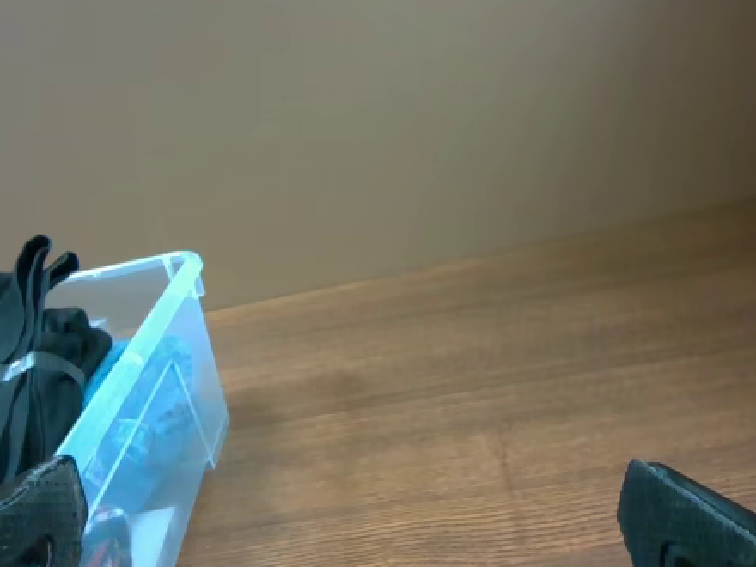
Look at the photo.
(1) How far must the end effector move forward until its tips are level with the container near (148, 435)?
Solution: about 17.3 cm
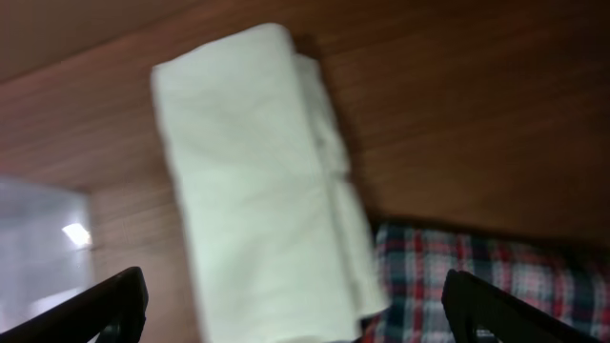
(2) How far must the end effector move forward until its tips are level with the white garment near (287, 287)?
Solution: about 14.5 cm
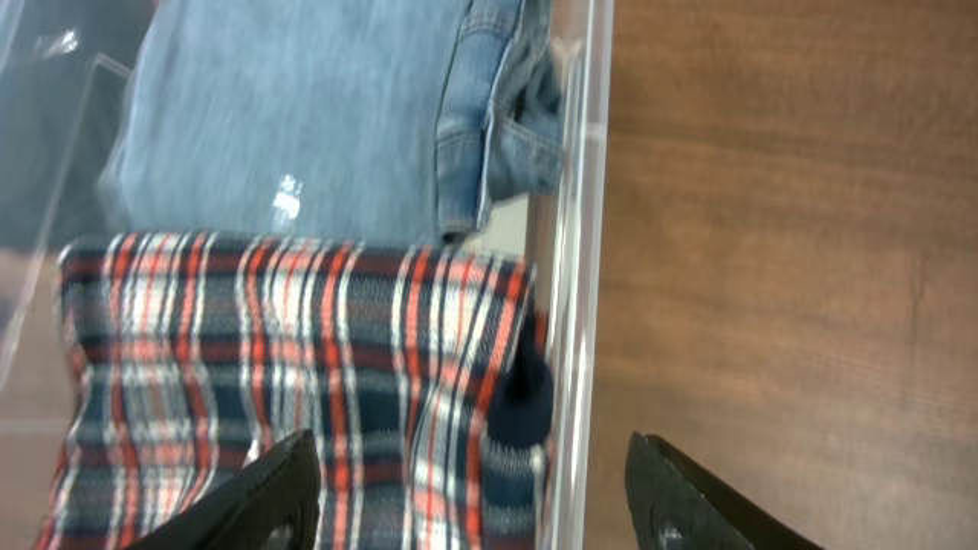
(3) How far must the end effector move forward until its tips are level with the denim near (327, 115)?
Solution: about 18.1 cm
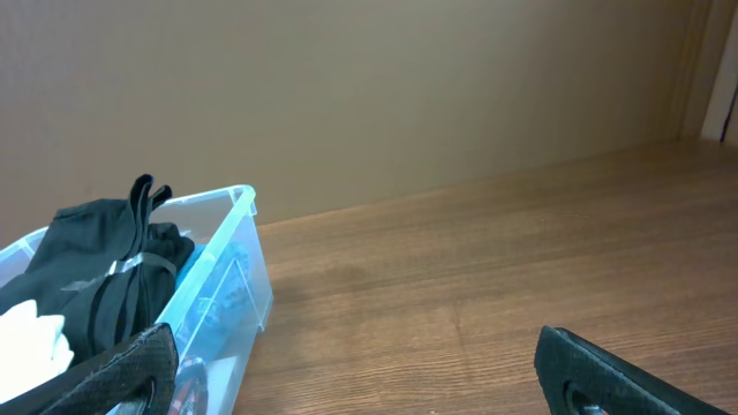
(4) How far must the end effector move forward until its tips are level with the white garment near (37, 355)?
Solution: about 9.9 cm
